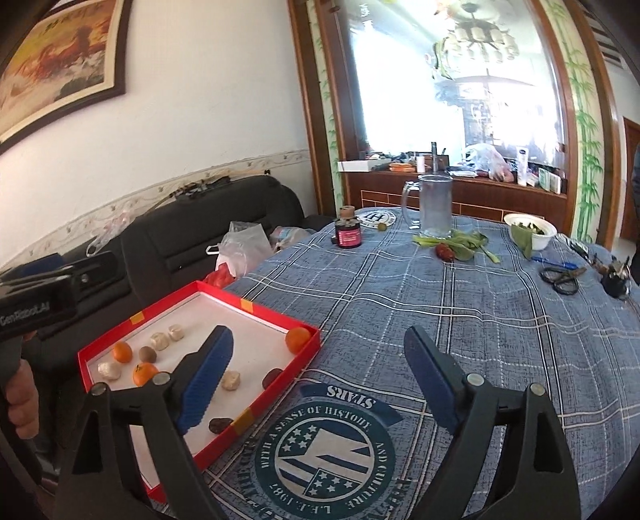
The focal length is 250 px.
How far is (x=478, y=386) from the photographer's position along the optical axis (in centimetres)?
6.1

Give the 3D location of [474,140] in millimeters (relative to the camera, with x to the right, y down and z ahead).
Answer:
(750, -591, 891)

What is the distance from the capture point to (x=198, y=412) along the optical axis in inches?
2.64

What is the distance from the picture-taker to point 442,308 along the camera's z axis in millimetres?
312

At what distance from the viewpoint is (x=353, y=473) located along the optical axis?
0.468 feet

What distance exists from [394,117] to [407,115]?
0.289 feet

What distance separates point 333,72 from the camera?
1109 millimetres

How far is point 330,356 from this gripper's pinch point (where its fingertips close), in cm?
15.0

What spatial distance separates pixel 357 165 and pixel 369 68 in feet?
2.336

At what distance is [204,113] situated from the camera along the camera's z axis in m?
1.138

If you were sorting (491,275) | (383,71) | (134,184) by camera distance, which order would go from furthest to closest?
(383,71), (134,184), (491,275)

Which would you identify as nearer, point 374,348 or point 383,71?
point 374,348

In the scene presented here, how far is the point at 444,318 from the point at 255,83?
67.95 inches

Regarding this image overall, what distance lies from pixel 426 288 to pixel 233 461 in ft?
1.142

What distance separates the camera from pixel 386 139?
4.237 ft

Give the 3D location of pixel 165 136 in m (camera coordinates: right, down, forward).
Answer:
(-0.832, -0.702, 1.026)

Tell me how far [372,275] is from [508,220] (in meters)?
0.387

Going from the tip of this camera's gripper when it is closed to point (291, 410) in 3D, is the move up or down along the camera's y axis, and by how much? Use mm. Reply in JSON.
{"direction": "down", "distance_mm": 101}

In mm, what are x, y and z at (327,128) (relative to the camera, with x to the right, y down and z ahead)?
(69, -892, 1445)

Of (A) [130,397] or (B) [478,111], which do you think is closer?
(A) [130,397]

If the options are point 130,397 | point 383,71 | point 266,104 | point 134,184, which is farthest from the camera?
point 266,104

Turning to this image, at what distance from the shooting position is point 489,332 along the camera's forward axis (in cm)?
25.1

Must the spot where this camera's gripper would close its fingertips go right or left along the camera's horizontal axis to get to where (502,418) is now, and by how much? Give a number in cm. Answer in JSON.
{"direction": "right", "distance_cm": 5.9}

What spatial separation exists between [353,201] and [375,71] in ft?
2.819

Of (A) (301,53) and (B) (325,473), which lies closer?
(B) (325,473)

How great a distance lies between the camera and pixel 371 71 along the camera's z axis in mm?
1147

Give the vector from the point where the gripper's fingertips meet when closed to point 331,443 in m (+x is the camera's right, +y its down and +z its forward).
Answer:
(0.012, 0.119, 0.043)
